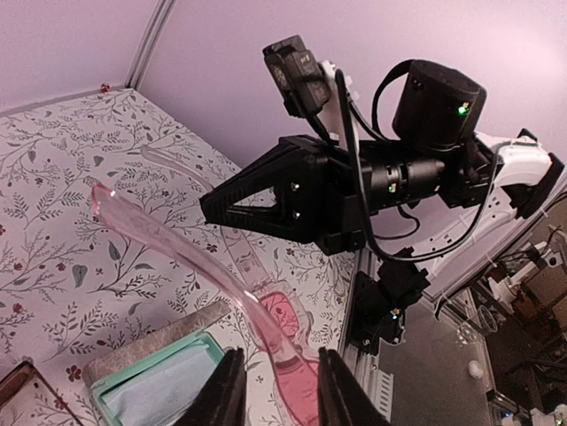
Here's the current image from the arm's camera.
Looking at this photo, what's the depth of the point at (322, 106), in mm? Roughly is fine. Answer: Around 192 millimeters.
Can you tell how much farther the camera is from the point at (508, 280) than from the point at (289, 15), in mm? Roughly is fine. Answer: 489 millimeters, approximately.
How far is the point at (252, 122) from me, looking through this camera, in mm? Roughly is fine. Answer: The camera is 678 millimeters from the point at (252, 122).
